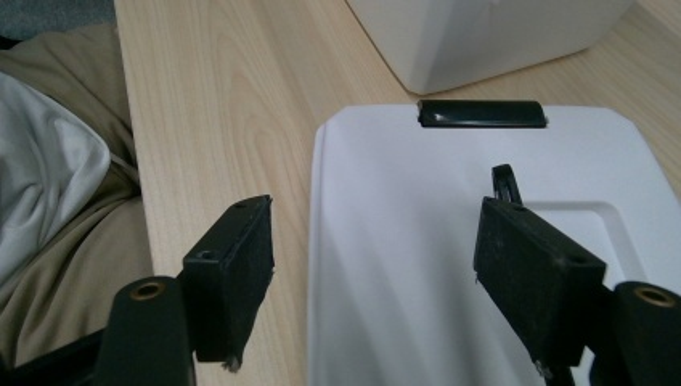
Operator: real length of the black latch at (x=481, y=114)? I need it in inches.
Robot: 2.6 inches
